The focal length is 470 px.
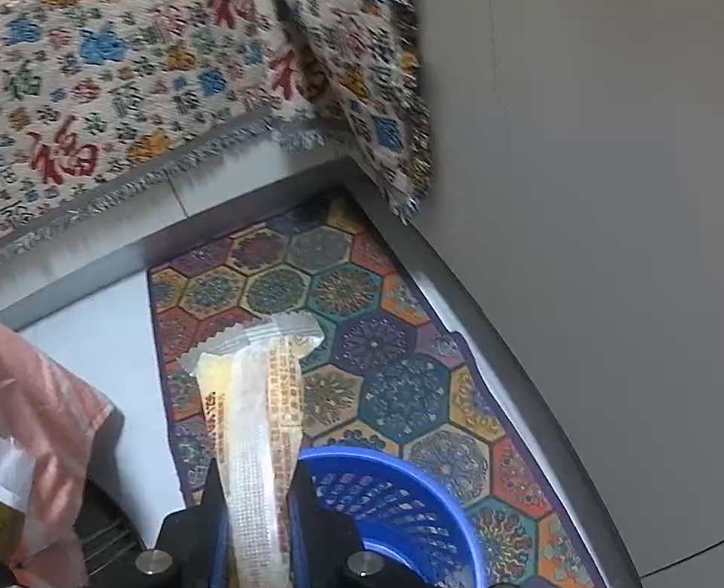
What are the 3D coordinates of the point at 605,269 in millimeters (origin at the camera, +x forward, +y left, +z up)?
(397, -229, 28)

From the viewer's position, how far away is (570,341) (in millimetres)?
484

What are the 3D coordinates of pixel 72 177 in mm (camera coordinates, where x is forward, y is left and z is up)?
(685, 485, 219)

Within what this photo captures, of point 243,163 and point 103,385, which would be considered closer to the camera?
point 103,385

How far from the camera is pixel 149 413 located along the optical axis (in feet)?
2.274

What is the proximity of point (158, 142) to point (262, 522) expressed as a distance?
2.583ft

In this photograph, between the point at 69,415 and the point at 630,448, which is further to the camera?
the point at 69,415

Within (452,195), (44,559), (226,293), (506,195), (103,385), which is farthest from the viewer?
(226,293)

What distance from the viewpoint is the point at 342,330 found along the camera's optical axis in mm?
781

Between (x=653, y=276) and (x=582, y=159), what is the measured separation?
0.376 feet

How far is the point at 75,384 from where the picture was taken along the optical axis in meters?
0.566

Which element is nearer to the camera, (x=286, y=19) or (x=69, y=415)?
(x=69, y=415)

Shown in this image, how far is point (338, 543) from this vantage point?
8.4 centimetres

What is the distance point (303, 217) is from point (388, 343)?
1.254 feet

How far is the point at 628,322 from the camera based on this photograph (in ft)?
1.264

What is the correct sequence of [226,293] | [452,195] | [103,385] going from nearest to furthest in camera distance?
[452,195] < [103,385] < [226,293]

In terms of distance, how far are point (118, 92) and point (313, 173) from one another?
44.7 cm

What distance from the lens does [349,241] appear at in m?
0.928

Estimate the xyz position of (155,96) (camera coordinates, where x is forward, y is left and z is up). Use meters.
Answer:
(0.679, 0.321, 0.340)

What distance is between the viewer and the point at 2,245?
68.5 centimetres

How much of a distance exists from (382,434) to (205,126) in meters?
0.592

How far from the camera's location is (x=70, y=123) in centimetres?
62.6

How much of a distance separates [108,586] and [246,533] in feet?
0.116
